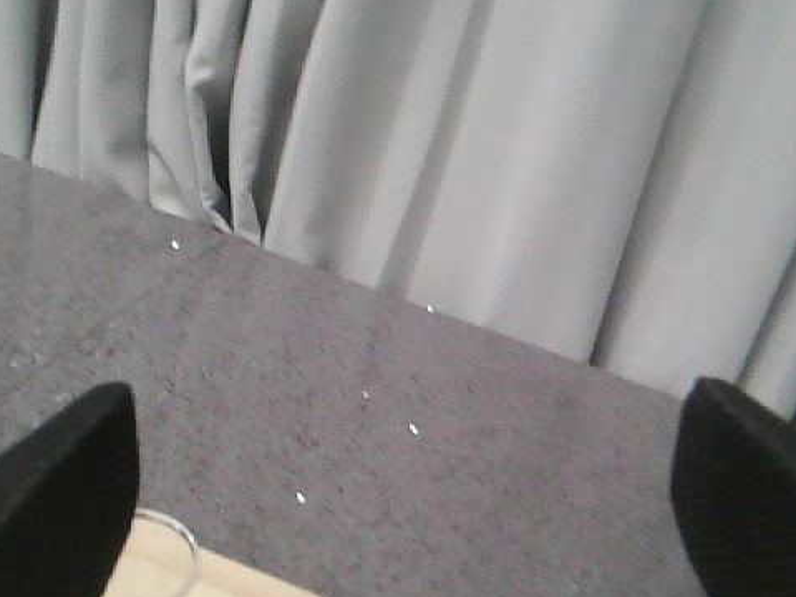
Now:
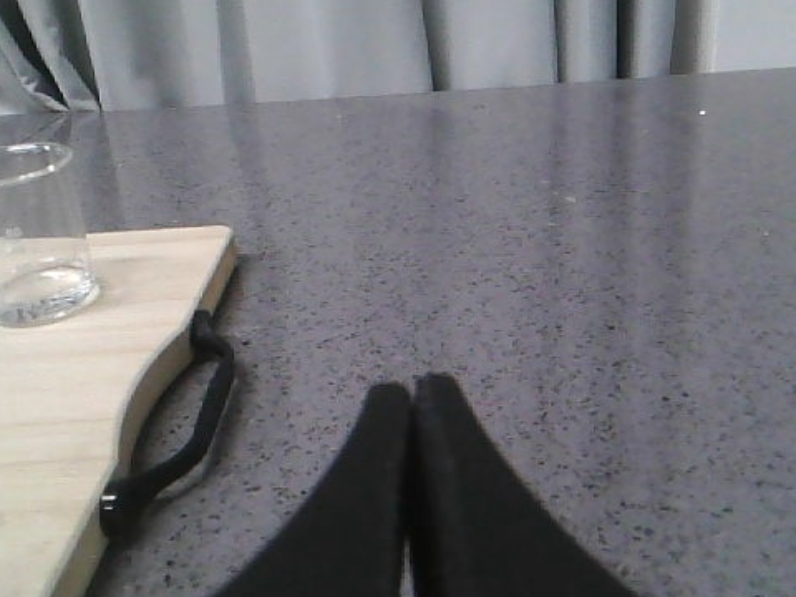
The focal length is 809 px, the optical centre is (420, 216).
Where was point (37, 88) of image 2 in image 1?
[212, 206]
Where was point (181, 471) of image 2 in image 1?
out of view
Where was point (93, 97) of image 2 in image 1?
[259, 232]
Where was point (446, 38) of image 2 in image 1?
[624, 317]
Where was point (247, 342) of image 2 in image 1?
out of view
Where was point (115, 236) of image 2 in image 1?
[215, 562]
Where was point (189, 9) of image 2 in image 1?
[383, 189]
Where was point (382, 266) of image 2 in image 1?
out of view
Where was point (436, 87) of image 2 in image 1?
[594, 358]
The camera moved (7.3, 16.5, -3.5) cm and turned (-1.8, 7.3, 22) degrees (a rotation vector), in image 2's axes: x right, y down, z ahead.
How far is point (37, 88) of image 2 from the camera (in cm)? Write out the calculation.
Same point in image 1: (212, 206)
Lens distortion: small
With the camera's turn undone = (212, 206) rotated by (1.8, -7.3, -22) degrees = (108, 282)
Disparity in y = 282 - 88 = 194 px
Pixels from centre = 282 - 216 = 66 px
Depth = (focal length * move down - pixels from centre * move ahead) / disparity = (809 * 16.5 - 66 * (-3.5)) / 194 = (13348.5 - (-231)) / 194 = 13579.5 / 194 = 70.0 cm
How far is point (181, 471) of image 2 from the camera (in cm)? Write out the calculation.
Same point in image 1: out of view, so can't triangulate
Depth by eye ≈ 24.3 cm
